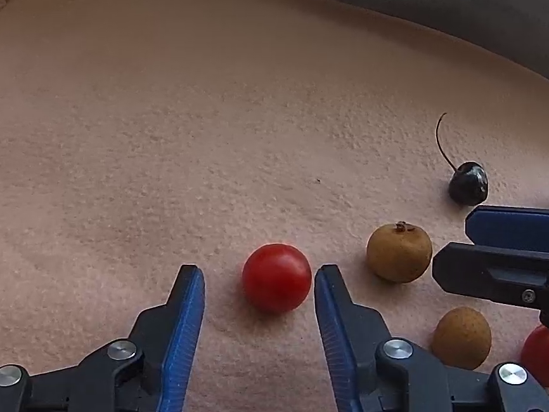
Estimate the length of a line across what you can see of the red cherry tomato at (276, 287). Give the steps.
Physical size ≈ 2.5 cm
Opposite edges: (276, 243), (276, 313)
Size in the image = 313 − 243 = 70 px
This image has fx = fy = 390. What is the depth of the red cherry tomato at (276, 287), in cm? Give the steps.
Distance = focal length × physical size / size in the image = 390 × 2.5 / 70 = 13.9 cm
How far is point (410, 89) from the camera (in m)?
0.264
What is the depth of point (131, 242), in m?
0.141
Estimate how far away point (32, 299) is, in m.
0.115
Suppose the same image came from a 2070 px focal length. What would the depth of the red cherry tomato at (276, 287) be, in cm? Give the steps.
Distance = focal length × physical size / size in the image = 2070 × 2.5 / 70 = 73.9 cm
